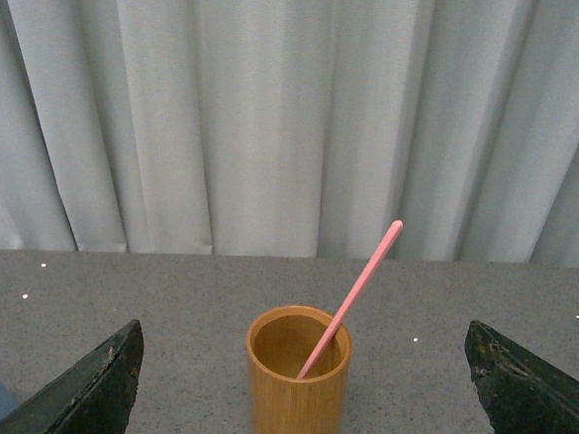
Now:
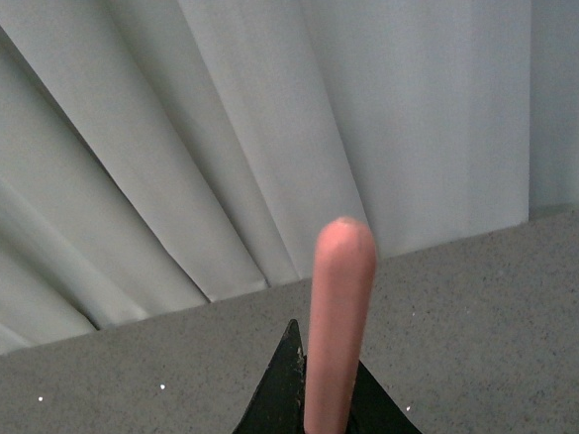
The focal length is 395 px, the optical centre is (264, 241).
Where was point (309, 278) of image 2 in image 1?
[158, 253]
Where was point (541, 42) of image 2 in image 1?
[331, 142]
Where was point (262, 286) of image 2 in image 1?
[123, 250]
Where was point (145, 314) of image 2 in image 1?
[20, 245]
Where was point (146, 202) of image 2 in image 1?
[57, 146]
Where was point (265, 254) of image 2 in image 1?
[132, 224]
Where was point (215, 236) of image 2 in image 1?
[98, 193]
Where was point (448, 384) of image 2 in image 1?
[212, 325]
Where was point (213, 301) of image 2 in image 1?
[80, 250]
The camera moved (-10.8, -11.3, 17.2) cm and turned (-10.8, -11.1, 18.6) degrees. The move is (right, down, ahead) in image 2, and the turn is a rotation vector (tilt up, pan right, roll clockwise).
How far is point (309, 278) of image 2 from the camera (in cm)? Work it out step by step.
Same point in image 1: (158, 253)
Lens distortion: small
With the camera's turn undone = (158, 253) rotated by (10.8, 11.1, -18.6) degrees = (233, 200)
Parallax in y = 200 − 278 = -78 px
Pixels from centre = 200 − 241 = -41 px
Depth = (focal length × move down − pixels from centre × move ahead) / parallax = (395 × (-11.3) − (-41) × 17.2) / (-78) = (-4463.5 − (-705.2)) / (-78) = -3758.3 / (-78) = 48.2 cm
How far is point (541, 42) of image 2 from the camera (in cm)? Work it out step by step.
Same point in image 1: (331, 142)
Lens distortion: small
With the camera's turn undone = (331, 142) rotated by (10.8, 11.1, -18.6) degrees = (367, 20)
Parallax in x = 367 − 541 = -174 px
Pixels from centre = 367 − 264 = 103 px
Depth = (focal length × move right − pixels from centre × move ahead) / parallax = (395 × (-10.8) − 103 × 17.2) / (-174) = (-4266 − 1771.6) / (-174) = -6037.6 / (-174) = 34.7 cm
